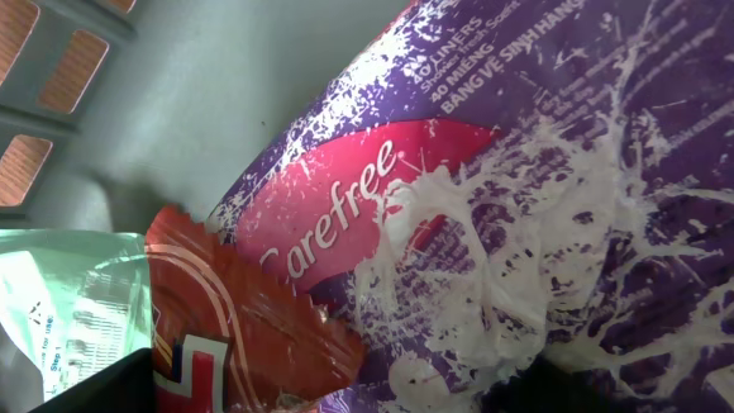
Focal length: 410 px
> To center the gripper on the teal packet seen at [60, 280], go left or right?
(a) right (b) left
(b) left
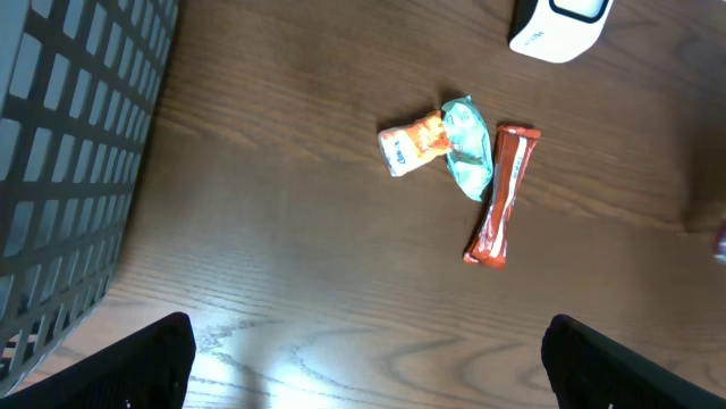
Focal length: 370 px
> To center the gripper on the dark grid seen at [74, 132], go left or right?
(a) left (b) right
(a) left
